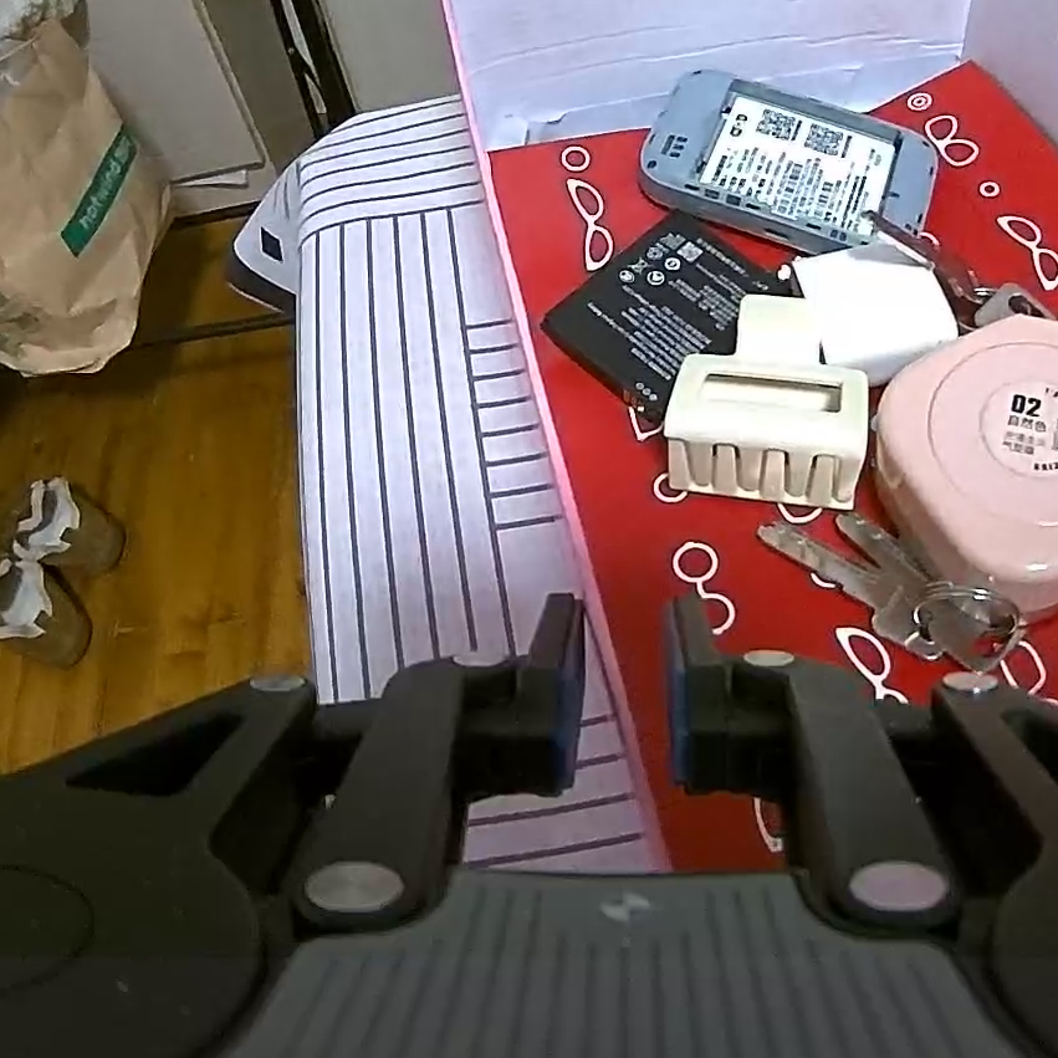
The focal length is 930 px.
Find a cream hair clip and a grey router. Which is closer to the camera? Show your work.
Cream hair clip: at (765, 443), depth ≈ 23.0 cm
Grey router: at (782, 156), depth ≈ 30.6 cm
Comparison: 23.0 < 30.6
Closer: cream hair clip
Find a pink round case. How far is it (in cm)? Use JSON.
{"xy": [1023, 475], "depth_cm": 21.0}
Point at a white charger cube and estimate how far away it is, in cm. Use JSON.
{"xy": [878, 313], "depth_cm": 25.8}
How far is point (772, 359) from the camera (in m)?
0.250
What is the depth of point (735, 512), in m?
0.249
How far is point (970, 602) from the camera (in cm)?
20.5
